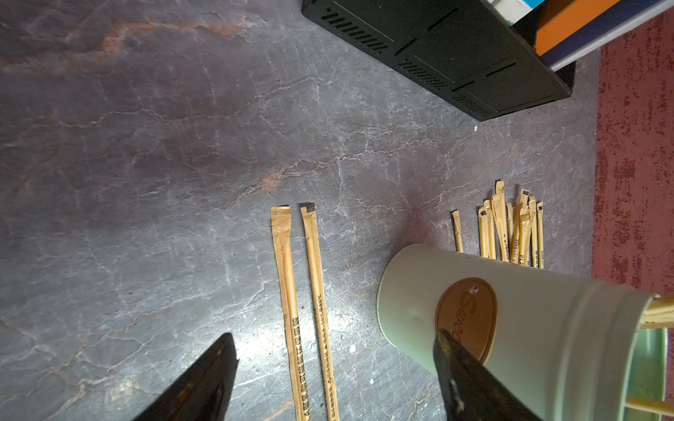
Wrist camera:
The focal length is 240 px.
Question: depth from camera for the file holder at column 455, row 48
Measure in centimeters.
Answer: roughly 19.5 centimeters

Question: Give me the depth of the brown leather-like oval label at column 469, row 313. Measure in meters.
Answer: roughly 0.158 meters

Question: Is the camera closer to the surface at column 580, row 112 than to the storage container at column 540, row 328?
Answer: no

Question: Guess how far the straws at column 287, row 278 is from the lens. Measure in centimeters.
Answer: roughly 18.5 centimeters

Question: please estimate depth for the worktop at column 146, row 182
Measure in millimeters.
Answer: roughly 143 millimeters

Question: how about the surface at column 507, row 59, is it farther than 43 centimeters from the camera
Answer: no

